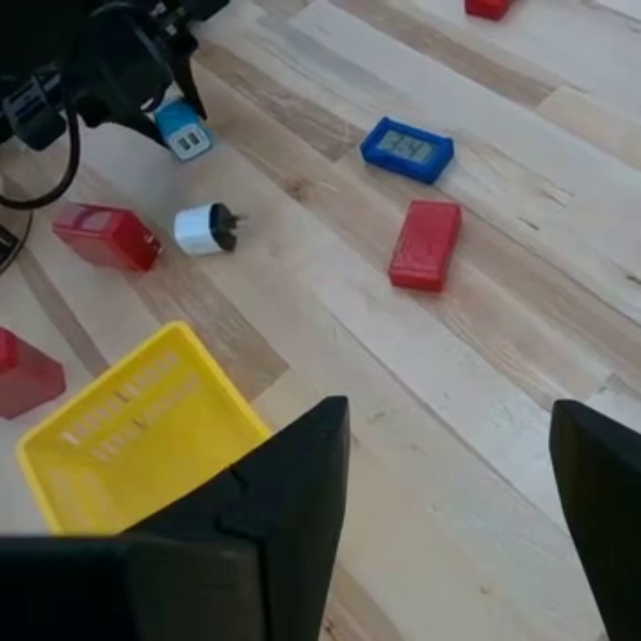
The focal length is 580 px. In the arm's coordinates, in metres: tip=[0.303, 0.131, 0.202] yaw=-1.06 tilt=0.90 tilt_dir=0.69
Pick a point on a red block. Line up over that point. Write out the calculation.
Red block: at (107, 235)
Going straight down, the gripper lands at: (507, 569)
Gap right in the picture ≈ -0.254 m
Gap up in the picture ≈ 0.214 m
Picture right, in the arm's axes = (cos(yaw), sin(yaw)) = (cos(-1.06), sin(-1.06)) = (0.489, -0.872)
Picture up, in the arm's axes = (-sin(yaw), cos(yaw)) = (0.872, 0.489)
Move = gap right × picture right + gap up × picture up = -0.254 × (0.489, -0.872) + 0.214 × (0.872, 0.489) = (0.062, 0.326) m
New position = tip + move = (0.303, 0.131) + (0.062, 0.326) = (0.365, 0.457) m
Distance to move = √(0.062² + 0.326²) = 0.332 m
Lined up before the move (within 0.02 m)? 0.332 ≥ 0.02, so no
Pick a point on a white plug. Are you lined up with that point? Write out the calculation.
White plug: at (202, 228)
Going straight down, the gripper lands at: (507, 569)
Gap right in the picture ≈ -0.192 m
Gap up in the picture ≈ 0.224 m
Picture right, in the arm's axes = (cos(yaw), sin(yaw)) = (cos(-1.06), sin(-1.06)) = (0.489, -0.872)
Picture up, in the arm's axes = (-sin(yaw), cos(yaw)) = (0.872, 0.489)
Move = gap right × picture right + gap up × picture up = -0.192 × (0.489, -0.872) + 0.224 × (0.872, 0.489) = (0.101, 0.277) m
New position = tip + move = (0.303, 0.131) + (0.101, 0.277) = (0.404, 0.408) m
Distance to move = √(0.101² + 0.277²) = 0.295 m
Lined up (within 0.02 m)? 0.295 ≥ 0.02, so no
